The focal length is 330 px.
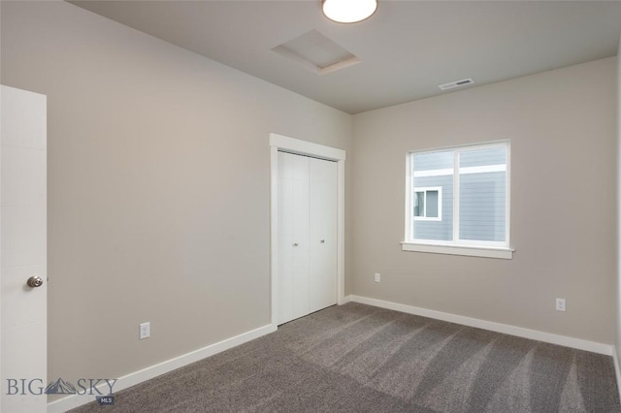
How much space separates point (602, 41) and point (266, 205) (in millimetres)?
3162

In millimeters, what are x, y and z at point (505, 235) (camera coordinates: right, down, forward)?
(2075, 305, 3555)

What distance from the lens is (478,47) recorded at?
108 inches

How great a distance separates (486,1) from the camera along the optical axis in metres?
2.13

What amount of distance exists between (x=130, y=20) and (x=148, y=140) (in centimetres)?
83

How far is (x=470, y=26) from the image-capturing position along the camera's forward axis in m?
2.43

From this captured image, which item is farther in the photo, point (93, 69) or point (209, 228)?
point (209, 228)

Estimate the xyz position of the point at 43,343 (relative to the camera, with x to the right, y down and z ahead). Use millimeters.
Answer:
(-1482, 761, 1848)

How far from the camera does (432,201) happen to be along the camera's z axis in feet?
13.5

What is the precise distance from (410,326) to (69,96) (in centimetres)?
366

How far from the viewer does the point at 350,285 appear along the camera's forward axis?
15.3 ft

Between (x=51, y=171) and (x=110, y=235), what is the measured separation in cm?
54

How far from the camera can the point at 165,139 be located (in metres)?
2.66

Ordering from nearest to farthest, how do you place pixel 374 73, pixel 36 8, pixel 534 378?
pixel 36 8 → pixel 534 378 → pixel 374 73

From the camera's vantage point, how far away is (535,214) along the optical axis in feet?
10.7

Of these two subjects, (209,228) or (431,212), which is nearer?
(209,228)

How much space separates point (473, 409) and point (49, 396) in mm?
2681

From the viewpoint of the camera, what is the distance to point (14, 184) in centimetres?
177

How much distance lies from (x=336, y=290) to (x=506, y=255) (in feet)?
6.80

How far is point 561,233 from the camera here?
3129 mm

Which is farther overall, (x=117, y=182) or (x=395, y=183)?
(x=395, y=183)

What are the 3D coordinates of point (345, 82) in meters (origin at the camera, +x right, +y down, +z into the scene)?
(0.37, -1.30, 3.51)

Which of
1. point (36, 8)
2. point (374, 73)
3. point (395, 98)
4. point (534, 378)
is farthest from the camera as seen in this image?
point (395, 98)
